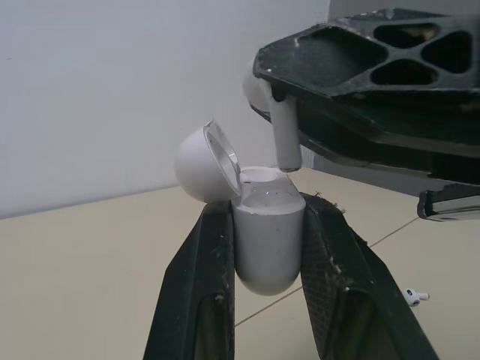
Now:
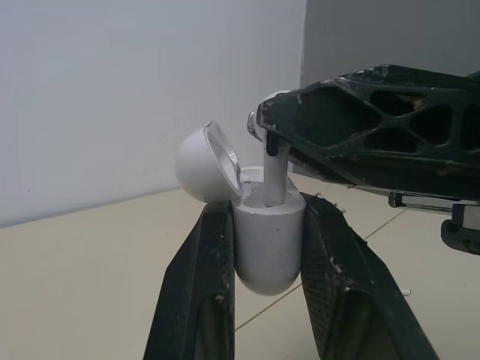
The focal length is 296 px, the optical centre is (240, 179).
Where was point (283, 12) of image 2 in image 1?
[314, 12]
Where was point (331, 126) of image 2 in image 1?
moved
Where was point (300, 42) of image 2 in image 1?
hidden
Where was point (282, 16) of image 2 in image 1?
[313, 17]
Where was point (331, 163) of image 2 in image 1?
on the gripper
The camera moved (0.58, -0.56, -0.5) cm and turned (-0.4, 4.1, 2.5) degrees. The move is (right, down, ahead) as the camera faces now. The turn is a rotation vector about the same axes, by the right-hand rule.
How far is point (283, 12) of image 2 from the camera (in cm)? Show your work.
Same point in image 1: (314, 12)
Lens distortion: small
Without the rotation = (314, 12) rotated by (0.4, -4.1, -2.5) degrees = (285, 9)
Parallax in y = 9 - 12 = -3 px, too small to triangulate
Depth by eye ~ 78.1 cm
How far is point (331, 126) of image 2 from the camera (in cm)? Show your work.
Same point in image 1: it moved, so can't triangulate
Depth by eye ~ 6.6 cm
